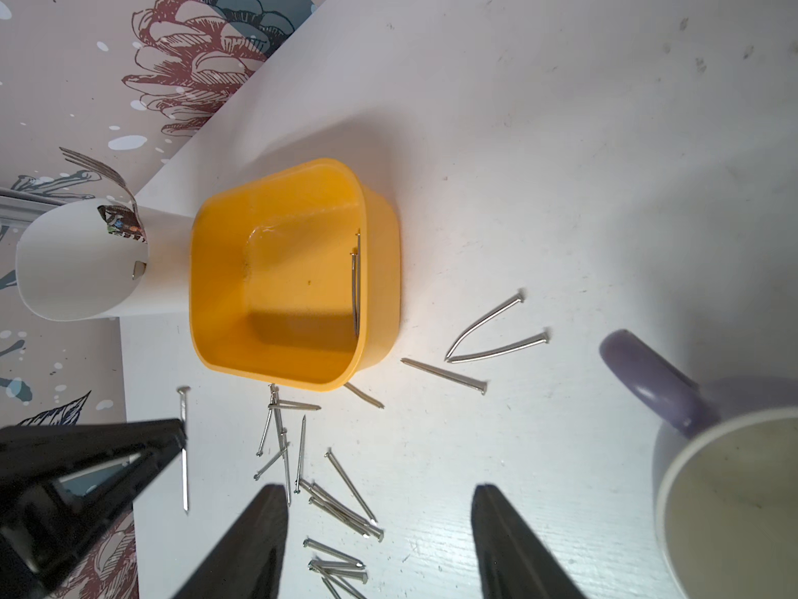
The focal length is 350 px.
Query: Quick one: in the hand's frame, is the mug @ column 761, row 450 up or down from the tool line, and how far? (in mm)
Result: Down by 47 mm
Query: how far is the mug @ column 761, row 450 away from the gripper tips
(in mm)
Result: 202 mm
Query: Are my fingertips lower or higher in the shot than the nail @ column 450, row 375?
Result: Lower
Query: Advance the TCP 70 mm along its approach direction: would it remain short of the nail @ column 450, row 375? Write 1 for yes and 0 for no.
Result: 1
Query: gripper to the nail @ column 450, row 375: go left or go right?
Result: Right
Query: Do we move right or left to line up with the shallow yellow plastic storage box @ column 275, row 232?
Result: Left
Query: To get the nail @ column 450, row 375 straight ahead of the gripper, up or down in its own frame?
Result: Down
